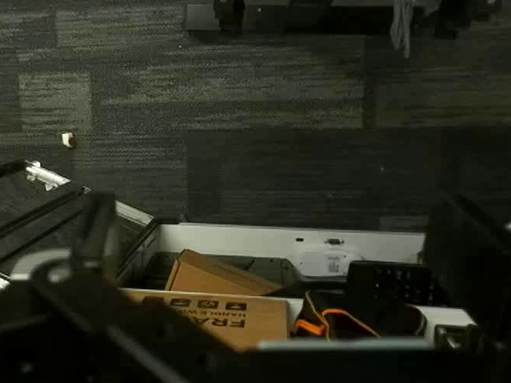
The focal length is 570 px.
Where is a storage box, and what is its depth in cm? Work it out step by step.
Location: (201, 275)
Endpoints: (172, 269), (262, 278)
Size in pixels = sqrt((262 - 172)^2 + (278 - 269)^2) = 90 px
True size: about 19.0 cm
Distance from the camera = focal length * true size / size in pixels = 570 * 19.0 / 90 = 120.3 cm
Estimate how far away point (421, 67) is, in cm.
136.8
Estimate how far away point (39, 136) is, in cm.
159.0
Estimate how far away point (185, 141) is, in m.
1.51
